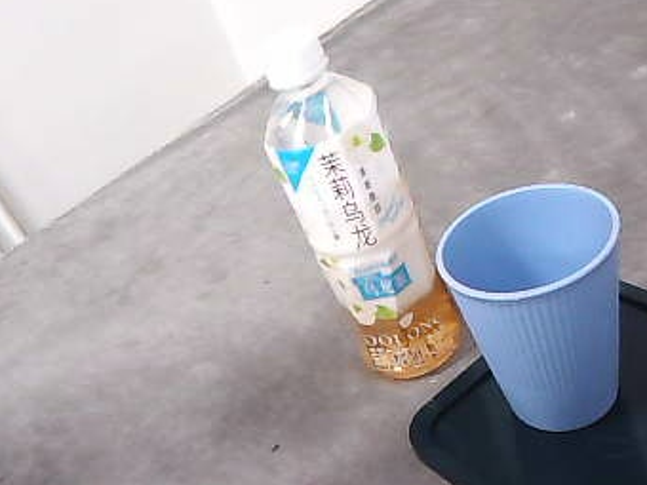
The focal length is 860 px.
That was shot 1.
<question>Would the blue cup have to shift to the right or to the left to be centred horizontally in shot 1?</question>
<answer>left</answer>
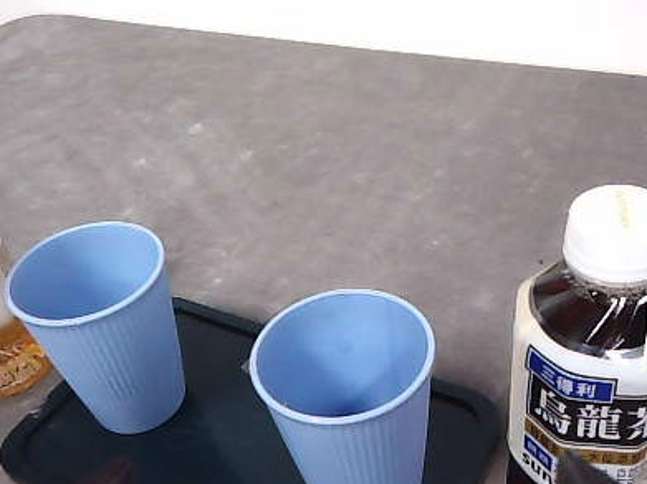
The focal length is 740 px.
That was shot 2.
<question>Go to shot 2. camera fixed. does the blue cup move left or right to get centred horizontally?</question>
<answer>right</answer>
